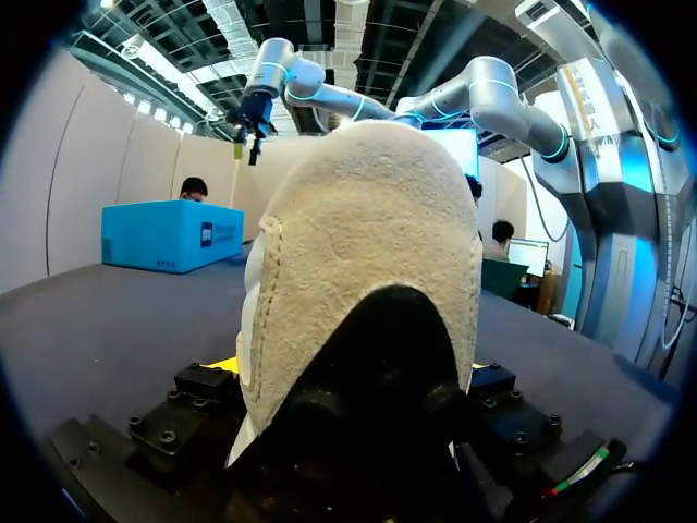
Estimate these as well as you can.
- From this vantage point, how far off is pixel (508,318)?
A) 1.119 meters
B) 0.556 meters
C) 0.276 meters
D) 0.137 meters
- C
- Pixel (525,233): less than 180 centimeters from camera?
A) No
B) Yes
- A
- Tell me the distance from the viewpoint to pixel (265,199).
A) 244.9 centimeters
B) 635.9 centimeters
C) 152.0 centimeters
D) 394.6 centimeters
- A
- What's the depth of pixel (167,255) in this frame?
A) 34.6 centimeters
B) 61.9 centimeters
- A
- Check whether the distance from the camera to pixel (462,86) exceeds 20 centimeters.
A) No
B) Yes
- B
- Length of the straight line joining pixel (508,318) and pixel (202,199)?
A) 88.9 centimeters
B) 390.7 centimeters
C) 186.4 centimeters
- C
